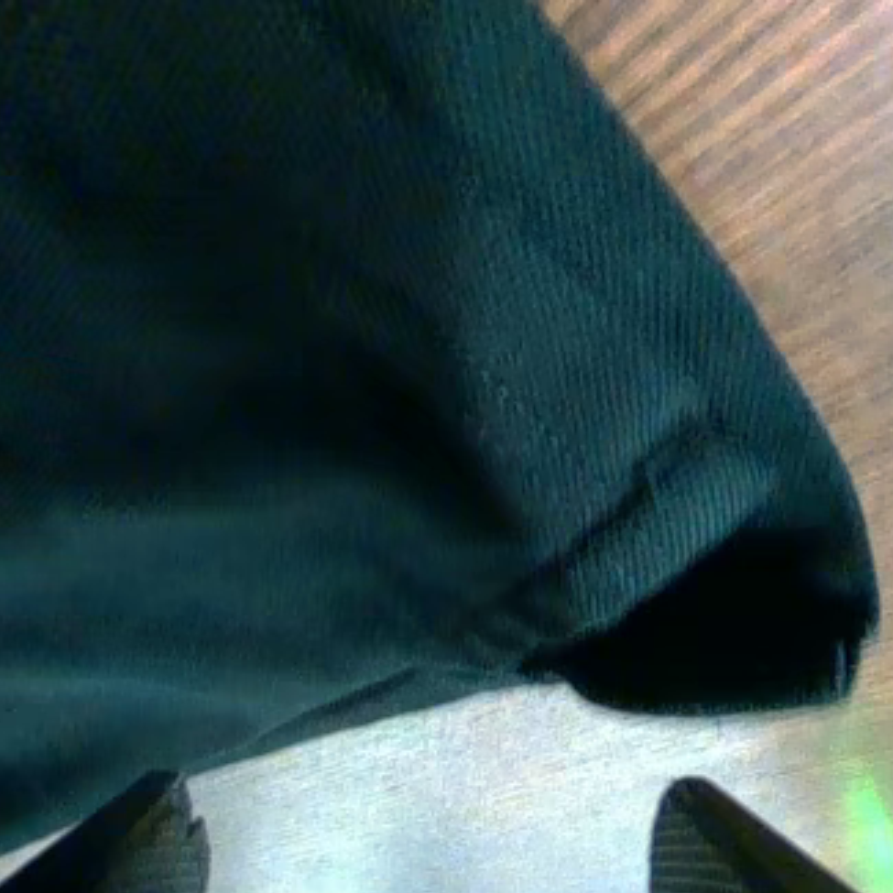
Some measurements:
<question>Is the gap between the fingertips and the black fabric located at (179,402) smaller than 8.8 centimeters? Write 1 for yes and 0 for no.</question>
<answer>1</answer>
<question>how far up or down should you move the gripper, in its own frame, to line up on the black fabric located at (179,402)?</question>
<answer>up: 4.0 centimeters</answer>
